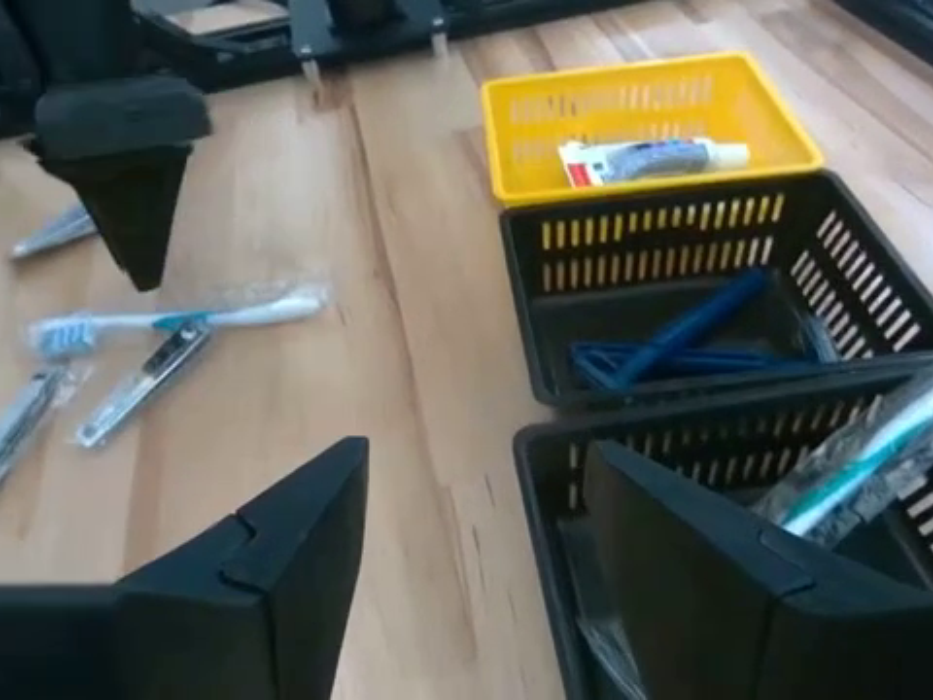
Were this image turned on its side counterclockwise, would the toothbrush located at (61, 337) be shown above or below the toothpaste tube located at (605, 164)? Below.
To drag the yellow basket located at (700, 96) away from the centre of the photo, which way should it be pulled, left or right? Right.
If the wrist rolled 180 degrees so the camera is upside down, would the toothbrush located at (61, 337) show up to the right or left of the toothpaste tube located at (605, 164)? Right.
